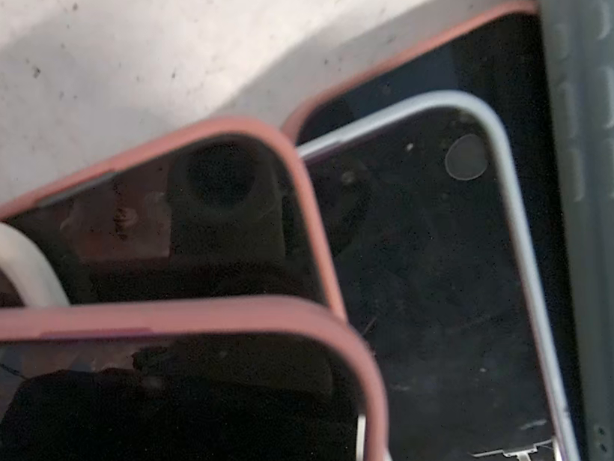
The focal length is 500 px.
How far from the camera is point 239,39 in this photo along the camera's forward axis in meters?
0.12

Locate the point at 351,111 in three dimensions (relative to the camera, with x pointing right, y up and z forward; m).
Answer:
(0.008, 0.025, 0.132)

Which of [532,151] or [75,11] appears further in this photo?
[532,151]

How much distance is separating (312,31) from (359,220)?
0.04 metres

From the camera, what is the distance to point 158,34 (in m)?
0.12

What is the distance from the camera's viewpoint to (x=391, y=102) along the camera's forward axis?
13.5 cm

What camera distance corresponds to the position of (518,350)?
5.23 inches

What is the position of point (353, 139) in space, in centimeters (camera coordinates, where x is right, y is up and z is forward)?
(0.8, 1.8, 12.3)

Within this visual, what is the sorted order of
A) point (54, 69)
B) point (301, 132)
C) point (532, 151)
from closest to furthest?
point (54, 69), point (301, 132), point (532, 151)

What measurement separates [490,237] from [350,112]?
41mm

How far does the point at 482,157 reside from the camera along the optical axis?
0.421ft

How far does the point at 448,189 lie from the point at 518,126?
3.1cm

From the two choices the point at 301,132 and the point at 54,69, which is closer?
the point at 54,69

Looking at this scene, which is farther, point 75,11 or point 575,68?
point 575,68

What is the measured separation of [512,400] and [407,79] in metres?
0.07

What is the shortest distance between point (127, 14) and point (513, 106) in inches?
3.70

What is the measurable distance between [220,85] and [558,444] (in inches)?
4.46

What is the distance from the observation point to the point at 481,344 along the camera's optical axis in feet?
0.43

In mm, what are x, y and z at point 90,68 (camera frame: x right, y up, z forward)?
(-48, 34, 110)

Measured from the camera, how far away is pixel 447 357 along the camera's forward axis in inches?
5.07

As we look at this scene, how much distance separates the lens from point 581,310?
0.15m

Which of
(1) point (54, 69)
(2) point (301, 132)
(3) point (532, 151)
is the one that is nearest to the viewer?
(1) point (54, 69)

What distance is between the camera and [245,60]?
12.3 cm
